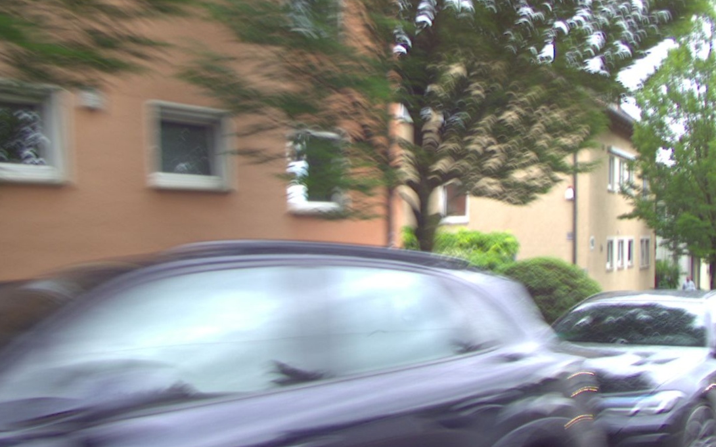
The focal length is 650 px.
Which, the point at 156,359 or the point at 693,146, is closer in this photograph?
the point at 156,359

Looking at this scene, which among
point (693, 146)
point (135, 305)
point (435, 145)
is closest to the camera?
point (135, 305)

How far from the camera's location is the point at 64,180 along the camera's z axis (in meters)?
8.18

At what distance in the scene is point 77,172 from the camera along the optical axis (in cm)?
829

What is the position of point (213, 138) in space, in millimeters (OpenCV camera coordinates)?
(-2259, -1257, 10134)

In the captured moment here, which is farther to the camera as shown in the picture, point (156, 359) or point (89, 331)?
point (156, 359)

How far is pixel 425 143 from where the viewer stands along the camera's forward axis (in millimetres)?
7951

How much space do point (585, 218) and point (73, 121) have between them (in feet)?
57.7

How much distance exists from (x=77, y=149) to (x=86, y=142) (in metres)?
0.15

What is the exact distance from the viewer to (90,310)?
1861mm

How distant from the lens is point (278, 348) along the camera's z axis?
393cm

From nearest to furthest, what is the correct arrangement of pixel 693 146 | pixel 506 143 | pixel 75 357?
1. pixel 75 357
2. pixel 506 143
3. pixel 693 146

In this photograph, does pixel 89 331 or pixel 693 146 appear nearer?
pixel 89 331

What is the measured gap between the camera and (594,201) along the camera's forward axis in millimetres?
21207

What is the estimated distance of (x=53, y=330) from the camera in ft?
5.95

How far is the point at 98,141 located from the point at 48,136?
0.60 metres

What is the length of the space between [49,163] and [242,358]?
5664 mm

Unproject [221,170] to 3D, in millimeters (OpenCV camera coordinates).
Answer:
(-2136, -770, 10088)

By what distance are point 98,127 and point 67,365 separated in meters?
5.90

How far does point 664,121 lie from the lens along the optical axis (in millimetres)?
18981

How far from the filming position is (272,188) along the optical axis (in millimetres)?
10566

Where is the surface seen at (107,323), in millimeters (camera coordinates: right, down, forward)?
(-743, 285, 1868)

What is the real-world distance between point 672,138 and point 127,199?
1616cm
